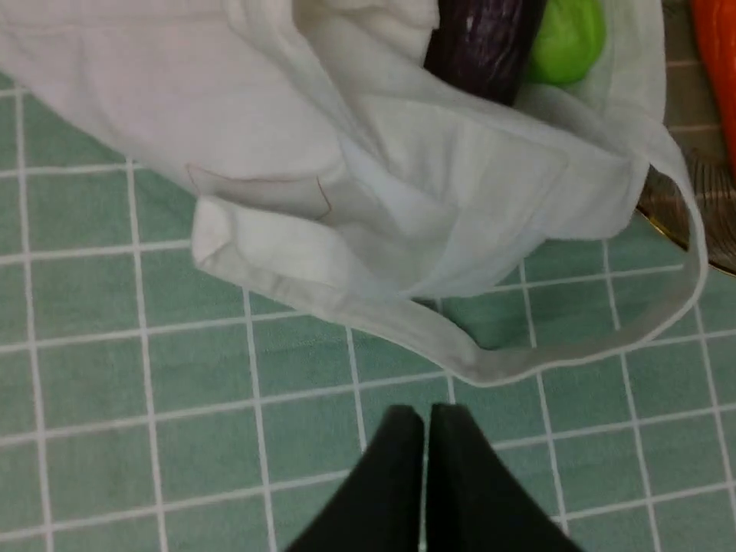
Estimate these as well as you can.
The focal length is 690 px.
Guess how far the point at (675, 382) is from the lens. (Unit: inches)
14.1 inches.
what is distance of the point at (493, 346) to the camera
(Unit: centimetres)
34.8 centimetres.
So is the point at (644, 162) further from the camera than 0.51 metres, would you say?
No.
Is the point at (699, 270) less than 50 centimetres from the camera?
Yes.
